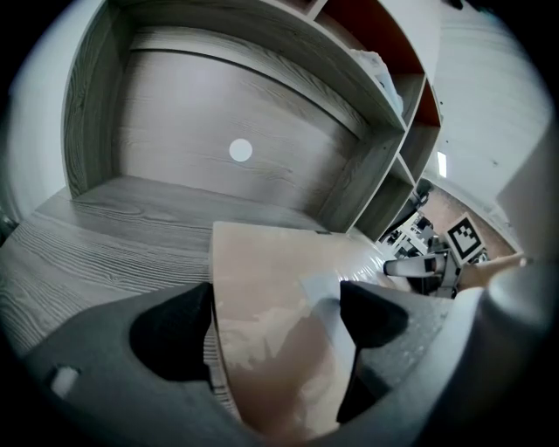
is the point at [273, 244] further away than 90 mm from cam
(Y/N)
Y.

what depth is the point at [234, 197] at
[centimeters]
It's 31.3 cm away.

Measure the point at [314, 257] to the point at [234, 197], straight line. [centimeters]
The distance is about 26.0 cm.

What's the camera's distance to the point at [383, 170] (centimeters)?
The point at [383, 170] sits about 26.1 cm away.

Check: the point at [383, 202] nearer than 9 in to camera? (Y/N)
N.

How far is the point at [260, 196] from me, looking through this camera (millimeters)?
Depth: 344 mm.

